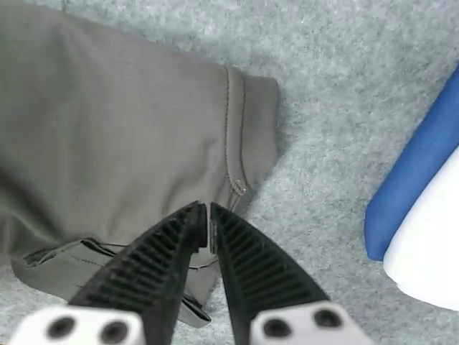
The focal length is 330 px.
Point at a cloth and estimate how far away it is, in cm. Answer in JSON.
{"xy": [434, 140], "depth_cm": 16.0}
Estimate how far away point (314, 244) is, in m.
0.213
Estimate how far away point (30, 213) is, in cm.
20.4
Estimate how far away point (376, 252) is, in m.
0.180
